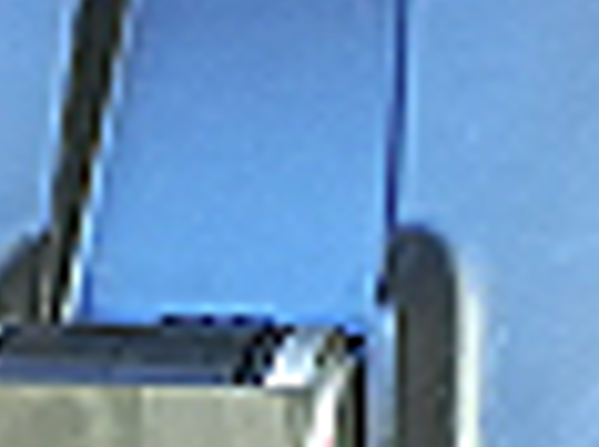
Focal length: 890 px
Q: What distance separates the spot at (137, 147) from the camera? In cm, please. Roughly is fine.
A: 52 centimeters.
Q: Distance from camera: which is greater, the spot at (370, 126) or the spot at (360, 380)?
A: The spot at (370, 126).
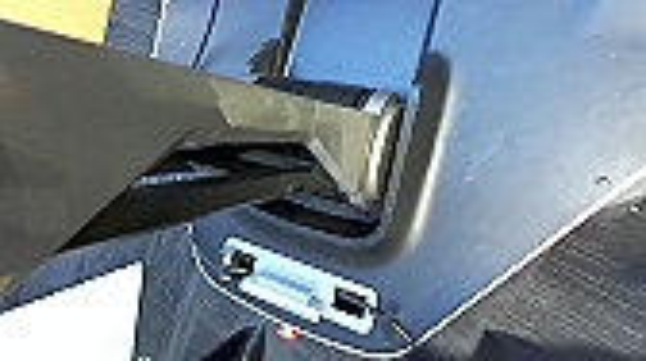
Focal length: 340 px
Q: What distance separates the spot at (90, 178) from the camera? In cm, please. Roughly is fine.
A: 11 centimeters.
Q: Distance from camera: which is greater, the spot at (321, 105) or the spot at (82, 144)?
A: The spot at (321, 105).
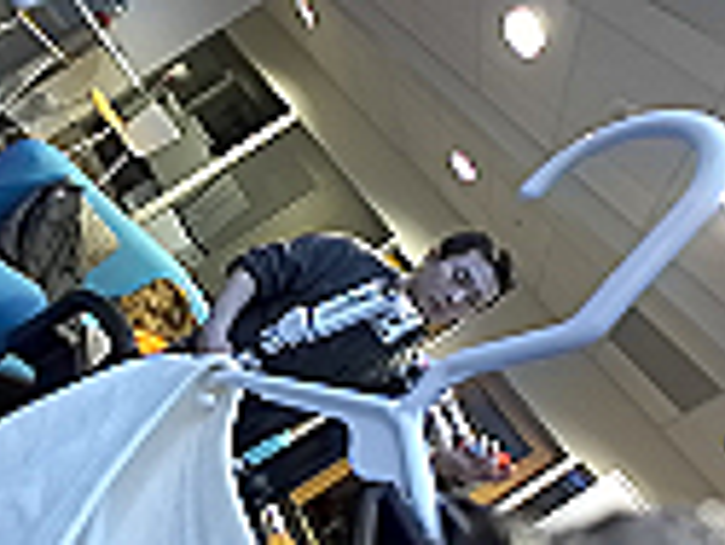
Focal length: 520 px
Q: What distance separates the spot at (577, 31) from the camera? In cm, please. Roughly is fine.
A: 244 centimeters.
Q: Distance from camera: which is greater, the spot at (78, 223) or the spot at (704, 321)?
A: The spot at (704, 321).
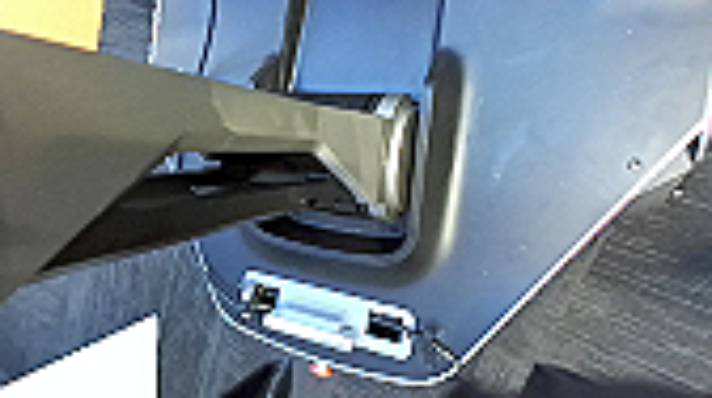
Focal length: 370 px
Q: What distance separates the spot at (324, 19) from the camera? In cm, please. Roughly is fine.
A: 47 centimeters.
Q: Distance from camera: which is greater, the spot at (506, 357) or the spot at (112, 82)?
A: The spot at (506, 357).
